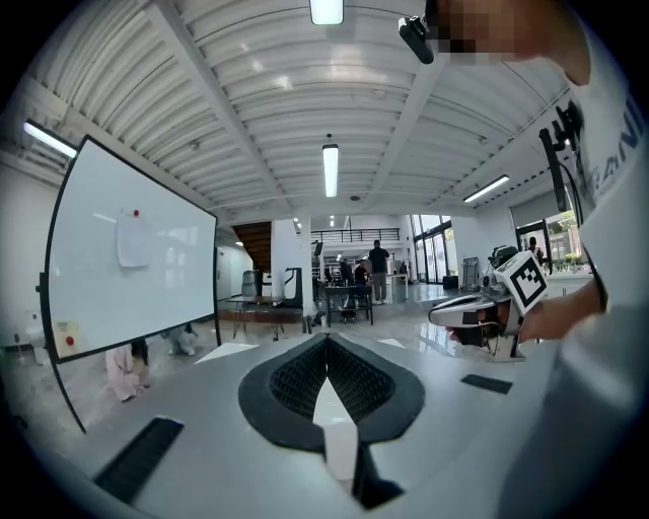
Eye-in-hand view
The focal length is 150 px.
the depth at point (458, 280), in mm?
about 4462 mm
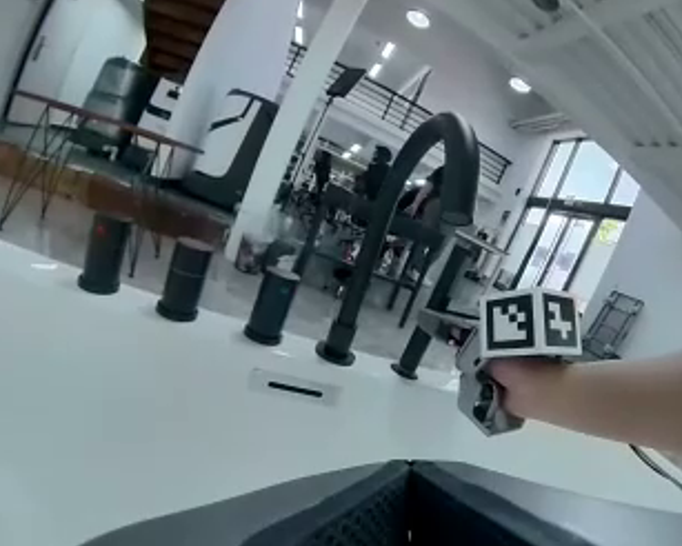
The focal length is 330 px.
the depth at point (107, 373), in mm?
about 347 mm
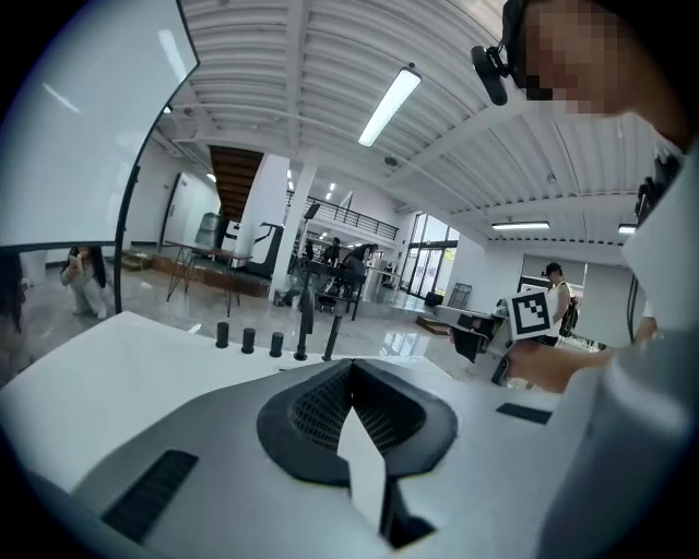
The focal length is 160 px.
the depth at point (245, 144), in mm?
about 2255 mm
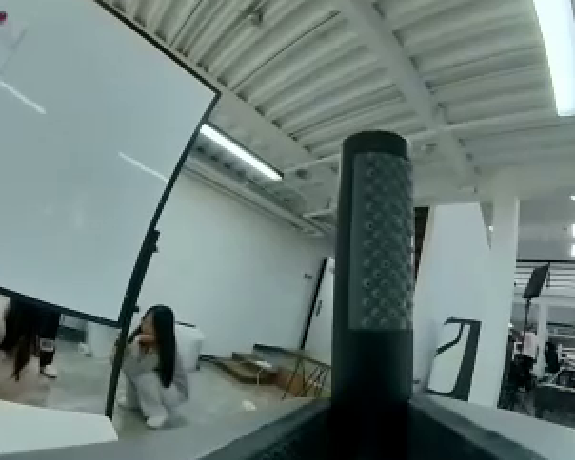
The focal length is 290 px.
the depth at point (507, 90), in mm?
about 1649 mm
